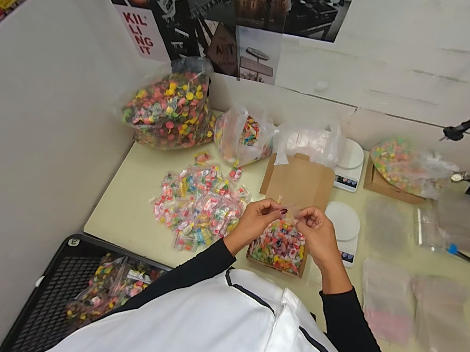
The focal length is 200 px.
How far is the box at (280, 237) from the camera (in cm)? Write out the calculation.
Endpoints: (306, 156), (269, 267)
True span ≈ 37.9 cm
Span in pixels = √((306 − 269)² + (267 − 156)²) = 117 px
Depth = focal length × true span ÷ span in pixels = 200 × 37.9 ÷ 117 = 64.8 cm
